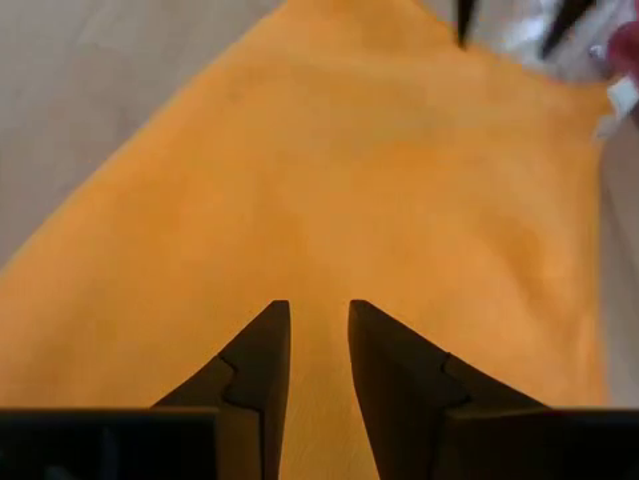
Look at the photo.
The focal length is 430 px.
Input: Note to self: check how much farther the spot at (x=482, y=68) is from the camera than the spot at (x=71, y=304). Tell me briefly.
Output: My estimate is 14.8 centimeters.
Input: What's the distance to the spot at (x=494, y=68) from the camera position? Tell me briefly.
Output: It's 27.7 centimeters away.
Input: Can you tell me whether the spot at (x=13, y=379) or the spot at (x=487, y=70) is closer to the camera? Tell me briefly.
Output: the spot at (x=13, y=379)
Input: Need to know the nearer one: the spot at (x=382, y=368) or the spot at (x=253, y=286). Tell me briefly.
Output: That would be the spot at (x=382, y=368).
